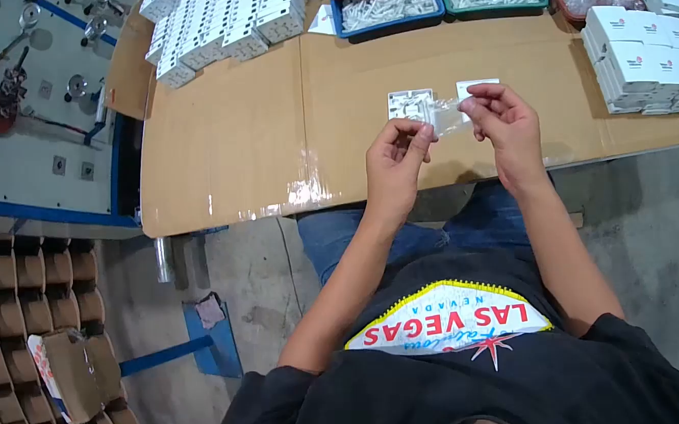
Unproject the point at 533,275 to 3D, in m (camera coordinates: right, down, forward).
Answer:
(0.262, 0.091, 0.364)

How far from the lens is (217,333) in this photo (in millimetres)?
1575

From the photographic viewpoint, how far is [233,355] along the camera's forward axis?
1569mm

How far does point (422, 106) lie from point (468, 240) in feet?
0.863

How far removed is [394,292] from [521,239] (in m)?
0.209

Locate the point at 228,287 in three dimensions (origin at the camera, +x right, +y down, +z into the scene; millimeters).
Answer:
(-593, 397, 1560)

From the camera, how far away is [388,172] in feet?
1.188

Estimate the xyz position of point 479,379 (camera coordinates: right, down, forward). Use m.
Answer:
(0.105, 0.134, 0.202)

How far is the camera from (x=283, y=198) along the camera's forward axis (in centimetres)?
64.4

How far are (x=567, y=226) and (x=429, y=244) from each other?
0.717ft

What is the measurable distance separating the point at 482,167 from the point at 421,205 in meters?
0.767

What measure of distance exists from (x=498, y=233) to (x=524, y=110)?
207mm

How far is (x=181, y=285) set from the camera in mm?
1674

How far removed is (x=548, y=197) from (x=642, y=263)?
1309 mm

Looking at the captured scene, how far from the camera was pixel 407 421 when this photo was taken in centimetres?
19.0

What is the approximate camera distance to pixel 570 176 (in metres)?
0.986

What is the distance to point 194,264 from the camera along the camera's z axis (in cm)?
164.8

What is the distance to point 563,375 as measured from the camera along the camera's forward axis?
0.179 metres
